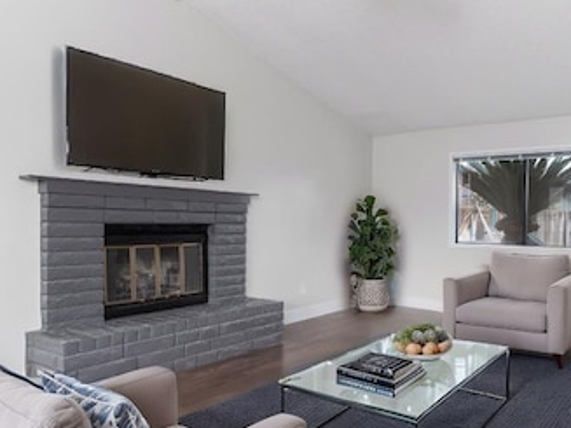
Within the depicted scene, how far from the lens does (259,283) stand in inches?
205

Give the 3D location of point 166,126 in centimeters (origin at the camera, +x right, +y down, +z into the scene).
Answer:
(-93, -70, 434)

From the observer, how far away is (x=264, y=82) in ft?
17.3

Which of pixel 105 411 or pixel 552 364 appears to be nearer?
pixel 105 411

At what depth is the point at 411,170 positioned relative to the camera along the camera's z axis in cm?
628

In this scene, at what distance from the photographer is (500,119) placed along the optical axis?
17.7 ft

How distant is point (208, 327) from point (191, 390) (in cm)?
71

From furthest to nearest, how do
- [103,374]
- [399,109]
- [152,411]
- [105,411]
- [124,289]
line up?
[399,109] → [124,289] → [103,374] → [152,411] → [105,411]

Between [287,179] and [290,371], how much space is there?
230cm

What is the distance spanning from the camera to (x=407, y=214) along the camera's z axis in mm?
6304

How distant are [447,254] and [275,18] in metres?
3.32

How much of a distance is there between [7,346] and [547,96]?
496 centimetres

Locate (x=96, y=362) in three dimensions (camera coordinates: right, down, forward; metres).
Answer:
(-1.22, 1.00, 3.57)

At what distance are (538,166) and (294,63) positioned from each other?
289cm

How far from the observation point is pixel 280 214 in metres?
5.43

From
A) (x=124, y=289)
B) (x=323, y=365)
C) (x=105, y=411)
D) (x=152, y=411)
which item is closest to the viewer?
(x=105, y=411)

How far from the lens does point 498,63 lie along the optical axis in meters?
4.36

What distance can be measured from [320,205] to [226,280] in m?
1.61

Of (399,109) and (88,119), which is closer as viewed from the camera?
(88,119)

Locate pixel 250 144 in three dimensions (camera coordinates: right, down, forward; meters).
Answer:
(-0.31, -0.68, 5.13)

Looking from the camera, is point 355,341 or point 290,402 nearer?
point 290,402

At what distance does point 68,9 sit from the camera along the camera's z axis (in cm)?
394

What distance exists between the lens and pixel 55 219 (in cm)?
378
